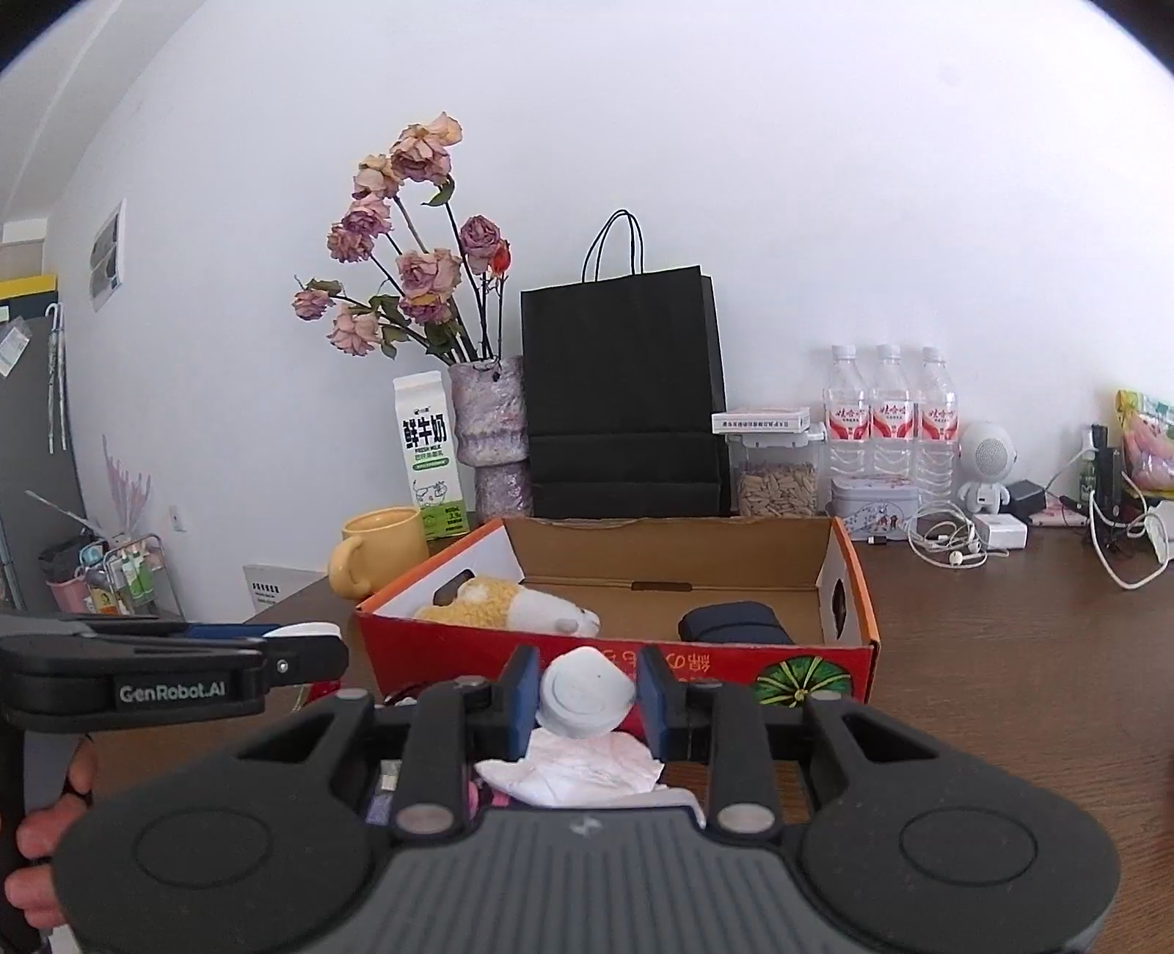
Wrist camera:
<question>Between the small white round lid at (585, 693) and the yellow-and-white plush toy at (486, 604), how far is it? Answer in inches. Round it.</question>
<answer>~11 inches</answer>
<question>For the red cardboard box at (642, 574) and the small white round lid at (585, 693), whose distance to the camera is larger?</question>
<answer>the red cardboard box</answer>
